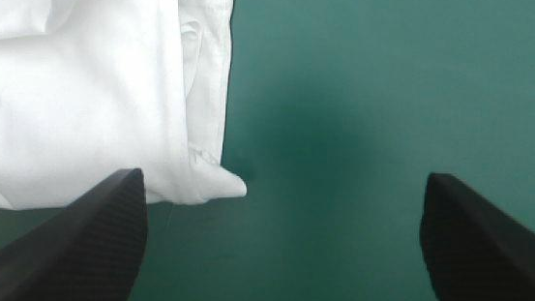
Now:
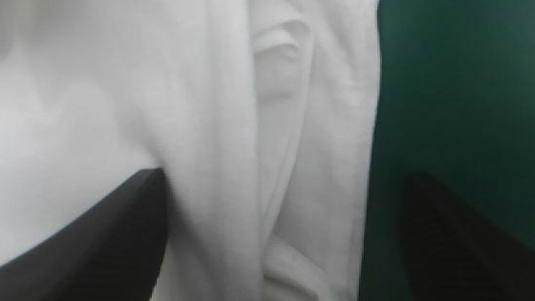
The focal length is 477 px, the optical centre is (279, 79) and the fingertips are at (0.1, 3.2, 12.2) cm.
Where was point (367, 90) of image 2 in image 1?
[225, 56]
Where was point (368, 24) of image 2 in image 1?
[225, 26]
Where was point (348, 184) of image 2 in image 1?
[216, 103]
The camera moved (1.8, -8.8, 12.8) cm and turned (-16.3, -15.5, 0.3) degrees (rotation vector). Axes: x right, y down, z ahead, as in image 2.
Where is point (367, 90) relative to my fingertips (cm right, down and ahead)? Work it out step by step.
In image 1: (225, 56)
Lens distortion: small
With the camera's turn undone = (225, 56) rotated by (16.3, 15.5, -0.3) degrees = (356, -87)
Disparity in y = -87 − 90 = -177 px
Pixels from centre = -87 − 79 = -166 px
Depth = (focal length × move down − pixels from centre × move ahead) ÷ disparity = (477 × (-8.8) − (-166) × 12.8) ÷ (-177) = (-4197.6 − (-2124.8)) ÷ (-177) = -2072.8 ÷ (-177) = 11.7 cm
Right of the camera = (x − centre x) × depth ÷ focal length = (367 − 279) × 11.7 ÷ 477 = 2.2 cm
Down from the camera = (y − centre y) × depth ÷ focal length = (90 − 79) × 11.7 ÷ 477 = 0.3 cm
Offset = (right, down, depth) − fingertips = (2.2, 0.3, 11.7) − (0.1, 3.2, 12.2) = (2.1, -2.9, -0.5) cm
Between the fingers? no
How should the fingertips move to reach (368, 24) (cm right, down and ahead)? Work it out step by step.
In image 1: (225, 26)
Lens distortion: small
With the camera's turn undone = (225, 26) rotated by (16.3, 15.5, -0.3) degrees = (356, -122)
Disparity in y = -122 − 24 = -146 px
Pixels from centre = -122 − 79 = -201 px
Depth = (focal length × move down − pixels from centre × move ahead) ÷ disparity = (477 × (-8.8) − (-201) × 12.8) ÷ (-146) = (-4197.6 − (-2572.8)) ÷ (-146) = -1624.8 ÷ (-146) = 11.1 cm
Right of the camera = (x − centre x) × depth ÷ focal length = (368 − 279) × 11.1 ÷ 477 = 2.1 cm
Down from the camera = (y − centre y) × depth ÷ focal length = (24 − 79) × 11.1 ÷ 477 = -1.3 cm
Offset = (right, down, depth) − fingertips = (2.1, -1.3, 11.1) − (0.1, 3.2, 12.2) = (2.0, -4.5, -1.1) cm
Between the fingers? no
